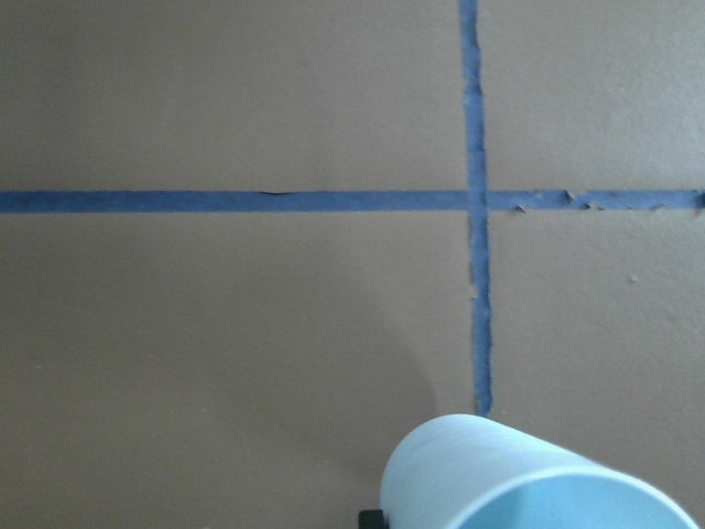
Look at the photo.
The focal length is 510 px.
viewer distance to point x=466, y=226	25.1 centimeters.
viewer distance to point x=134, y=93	23.8 centimeters.
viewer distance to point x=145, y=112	23.8 centimeters.
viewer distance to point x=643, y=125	26.4 centimeters.
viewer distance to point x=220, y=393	23.3 centimeters.
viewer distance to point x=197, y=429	23.1 centimeters.
